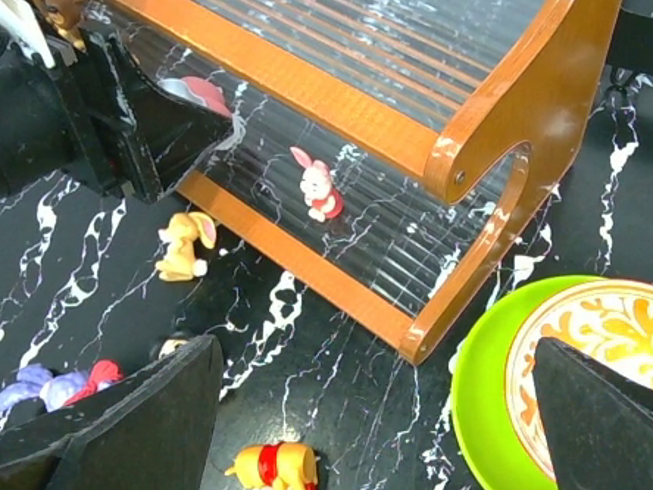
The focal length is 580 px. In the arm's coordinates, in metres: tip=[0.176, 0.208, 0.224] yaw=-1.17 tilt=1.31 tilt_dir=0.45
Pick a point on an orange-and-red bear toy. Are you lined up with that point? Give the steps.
Orange-and-red bear toy: at (277, 471)
Spot straight below the gripper: (445, 460)
Offset right in the picture ≈ -0.092 m
Offset up in the picture ≈ -0.008 m
Picture right, in the arm's axes = (cos(yaw), sin(yaw)) = (cos(-1.17), sin(-1.17)) = (0.390, -0.921)
Picture up, in the arm's axes = (-sin(yaw), cos(yaw)) = (0.921, 0.390)
Move = offset right × picture right + offset up × picture up = -0.092 × (0.390, -0.921) + (-0.008) × (0.921, 0.390) = (-0.043, 0.082) m
Target = tip + move = (0.176, 0.208) + (-0.043, 0.082) = (0.133, 0.290) m
Length of the move = √((-0.043)² + 0.082²) = 0.093 m
Lined up (within 0.02 m)? 0.093 ≥ 0.02, so no
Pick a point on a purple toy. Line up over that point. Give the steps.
Purple toy: at (36, 389)
Spot straight below the gripper: (445, 460)
Offset right in the picture ≈ -0.258 m
Offset up in the picture ≈ 0.046 m
Picture right, in the arm's axes = (cos(yaw), sin(yaw)) = (cos(-1.17), sin(-1.17)) = (0.390, -0.921)
Picture up, in the arm's axes = (-sin(yaw), cos(yaw)) = (0.921, 0.390)
Move = offset right × picture right + offset up × picture up = -0.258 × (0.390, -0.921) + 0.046 × (0.921, 0.390) = (-0.058, 0.256) m
Target = tip + move = (0.176, 0.208) + (-0.058, 0.256) = (0.118, 0.464) m
Length of the move = √((-0.058)² + 0.256²) = 0.262 m
Already lined up (within 0.02 m)? 0.262 ≥ 0.02, so no
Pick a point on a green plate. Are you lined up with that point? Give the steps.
Green plate: at (494, 418)
Spot straight below the gripper: (445, 460)
Offset right in the picture ≈ 0.030 m
Offset up in the picture ≈ 0.022 m
Picture right, in the arm's axes = (cos(yaw), sin(yaw)) = (cos(-1.17), sin(-1.17)) = (0.390, -0.921)
Picture up, in the arm's axes = (-sin(yaw), cos(yaw)) = (0.921, 0.390)
Move = offset right × picture right + offset up × picture up = 0.030 × (0.390, -0.921) + 0.022 × (0.921, 0.390) = (0.032, -0.019) m
Target = tip + move = (0.176, 0.208) + (0.032, -0.019) = (0.208, 0.189) m
Length of the move = √(0.032² + (-0.019)²) = 0.037 m
Lined up (within 0.02 m)? 0.037 ≥ 0.02, so no
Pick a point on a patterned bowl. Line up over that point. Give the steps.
Patterned bowl: at (634, 345)
Spot straight below the gripper: (445, 460)
Offset right in the picture ≈ 0.110 m
Offset up in the picture ≈ 0.054 m
Picture right, in the arm's axes = (cos(yaw), sin(yaw)) = (cos(-1.17), sin(-1.17)) = (0.390, -0.921)
Picture up, in the arm's axes = (-sin(yaw), cos(yaw)) = (0.921, 0.390)
Move = offset right × picture right + offset up × picture up = 0.110 × (0.390, -0.921) + 0.054 × (0.921, 0.390) = (0.093, -0.080) m
Target = tip + move = (0.176, 0.208) + (0.093, -0.080) = (0.269, 0.128) m
Length of the move = √(0.093² + (-0.080)²) = 0.123 m
Already lined up (within 0.02 m)? 0.123 ≥ 0.02, so no
